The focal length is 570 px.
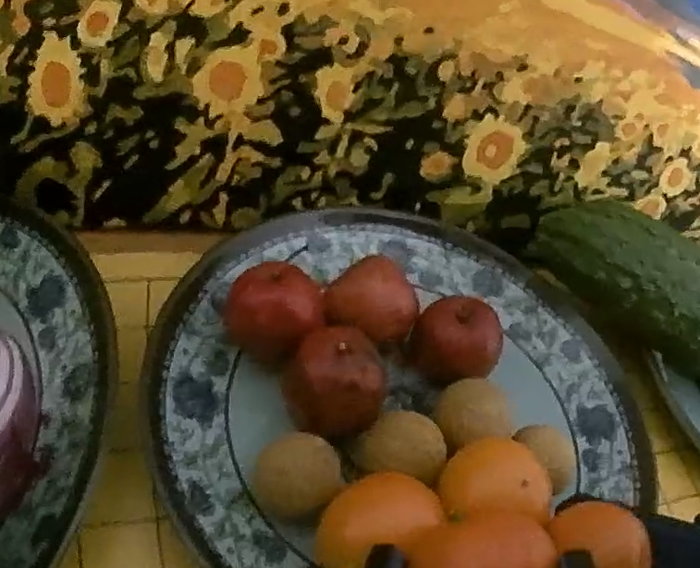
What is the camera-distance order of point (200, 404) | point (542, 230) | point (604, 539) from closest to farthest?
1. point (604, 539)
2. point (200, 404)
3. point (542, 230)

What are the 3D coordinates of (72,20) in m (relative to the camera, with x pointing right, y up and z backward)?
(-0.097, 0.093, -0.161)

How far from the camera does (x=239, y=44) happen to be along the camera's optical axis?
183 millimetres

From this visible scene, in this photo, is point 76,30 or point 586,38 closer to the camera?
point 76,30

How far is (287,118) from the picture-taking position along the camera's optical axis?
206 millimetres

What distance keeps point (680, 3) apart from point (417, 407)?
197 mm

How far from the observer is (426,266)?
229 mm

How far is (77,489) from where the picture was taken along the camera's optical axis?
126 millimetres

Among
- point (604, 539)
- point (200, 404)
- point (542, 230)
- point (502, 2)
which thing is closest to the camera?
point (604, 539)

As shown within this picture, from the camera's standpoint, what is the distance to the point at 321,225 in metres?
0.217

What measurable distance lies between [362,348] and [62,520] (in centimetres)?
9.4

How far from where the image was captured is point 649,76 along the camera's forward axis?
21.2 centimetres

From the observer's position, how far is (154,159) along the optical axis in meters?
0.204

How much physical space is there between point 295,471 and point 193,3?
0.152 meters

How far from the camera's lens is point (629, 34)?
0.198 meters

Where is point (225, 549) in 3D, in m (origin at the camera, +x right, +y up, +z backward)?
(-0.034, -0.064, -0.129)

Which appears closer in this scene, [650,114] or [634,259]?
[634,259]

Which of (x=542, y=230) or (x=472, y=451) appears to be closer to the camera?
(x=472, y=451)

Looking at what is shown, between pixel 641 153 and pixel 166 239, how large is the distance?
21.4cm

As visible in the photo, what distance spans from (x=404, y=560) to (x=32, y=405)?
91 mm

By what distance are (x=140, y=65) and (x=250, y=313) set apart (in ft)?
0.323

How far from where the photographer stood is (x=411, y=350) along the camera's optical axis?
191mm

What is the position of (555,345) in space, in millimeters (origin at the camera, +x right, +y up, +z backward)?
(83, -24, -218)
